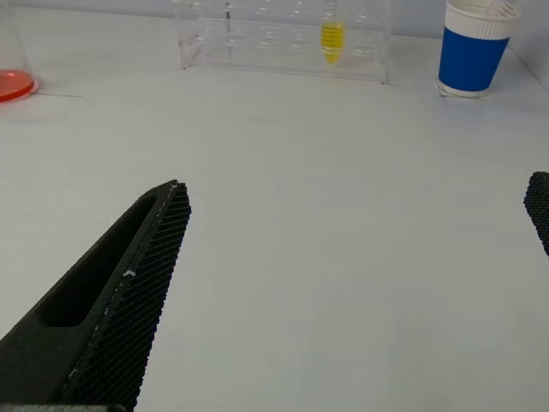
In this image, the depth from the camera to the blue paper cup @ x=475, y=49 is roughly 44.0 cm.
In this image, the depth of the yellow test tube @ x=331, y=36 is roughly 49.1 cm.
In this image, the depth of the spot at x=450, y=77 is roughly 47.4 cm.
